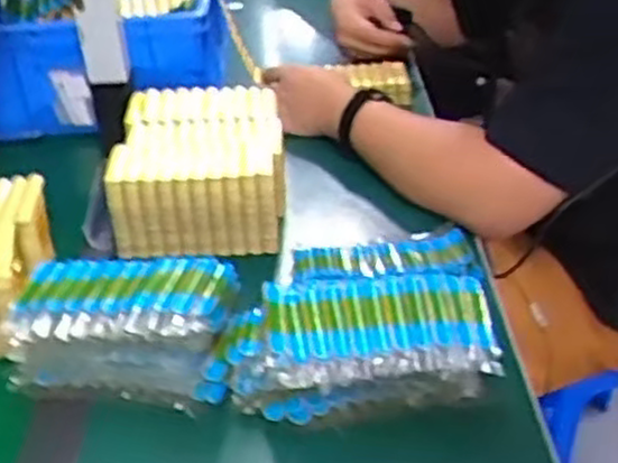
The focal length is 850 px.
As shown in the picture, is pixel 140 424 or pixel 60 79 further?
pixel 60 79

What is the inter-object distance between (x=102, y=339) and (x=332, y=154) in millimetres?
447

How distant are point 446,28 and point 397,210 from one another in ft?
1.827

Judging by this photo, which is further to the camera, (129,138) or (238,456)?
(129,138)

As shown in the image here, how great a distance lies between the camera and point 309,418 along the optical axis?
25.25 inches

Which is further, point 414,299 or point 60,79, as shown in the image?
point 60,79

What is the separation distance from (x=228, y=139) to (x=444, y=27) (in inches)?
25.09

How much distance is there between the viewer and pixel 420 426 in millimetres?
652

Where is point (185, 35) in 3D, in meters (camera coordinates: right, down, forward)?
(-0.145, -0.231, 1.000)

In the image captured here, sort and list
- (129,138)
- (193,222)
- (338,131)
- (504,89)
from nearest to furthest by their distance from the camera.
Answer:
1. (193,222)
2. (129,138)
3. (338,131)
4. (504,89)

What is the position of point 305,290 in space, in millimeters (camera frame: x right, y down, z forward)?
(-3, 46, 659)

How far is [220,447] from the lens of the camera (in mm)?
641

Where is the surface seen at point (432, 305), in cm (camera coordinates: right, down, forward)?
(9.7, 5.8, 66.4)

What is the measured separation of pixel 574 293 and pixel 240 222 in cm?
45.6

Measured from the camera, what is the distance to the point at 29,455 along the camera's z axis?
2.062ft

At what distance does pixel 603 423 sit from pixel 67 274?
1130mm

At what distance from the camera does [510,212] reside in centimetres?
84.1

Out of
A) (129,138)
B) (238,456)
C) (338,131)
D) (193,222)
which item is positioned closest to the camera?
(238,456)

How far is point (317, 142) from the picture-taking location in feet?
3.385

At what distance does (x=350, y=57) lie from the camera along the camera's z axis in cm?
123.2

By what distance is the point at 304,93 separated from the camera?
1.046 metres

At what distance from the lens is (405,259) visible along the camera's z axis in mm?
786

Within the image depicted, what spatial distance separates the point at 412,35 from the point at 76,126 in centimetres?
48.1
